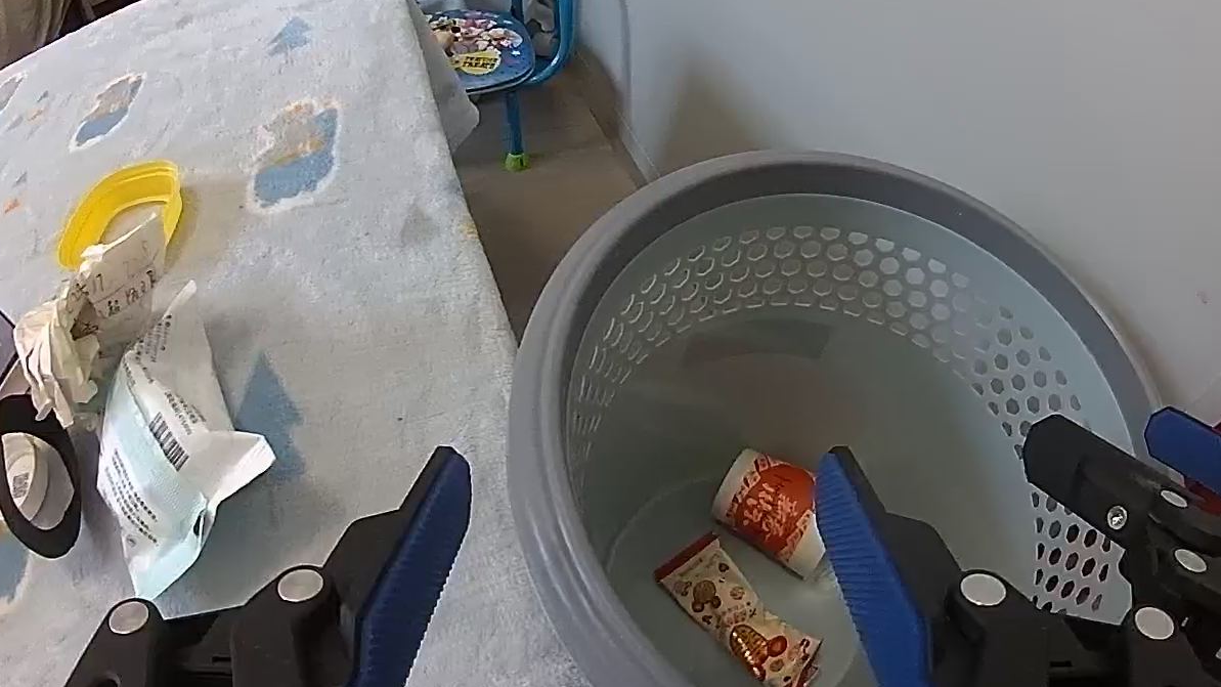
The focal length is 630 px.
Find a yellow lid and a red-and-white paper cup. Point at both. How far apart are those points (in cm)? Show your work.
Yellow lid: pixel (118, 200), depth ≈ 24.3 cm
Red-and-white paper cup: pixel (768, 509), depth ≈ 37.7 cm
Gap in the image plane ≈ 39.9 cm
Depth gap = 37.7 − 24.3 = 13.4 cm
Straight-line distance = √(gap in the image plane² + depth gap²) = √(39.9² + 13.4²) = 42.1 cm
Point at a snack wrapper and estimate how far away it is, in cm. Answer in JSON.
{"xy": [742, 627], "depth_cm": 35.8}
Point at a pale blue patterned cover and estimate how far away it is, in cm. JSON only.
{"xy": [312, 251], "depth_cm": 24.0}
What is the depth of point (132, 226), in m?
0.241
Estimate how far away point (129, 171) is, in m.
0.243
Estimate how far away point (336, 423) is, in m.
0.196
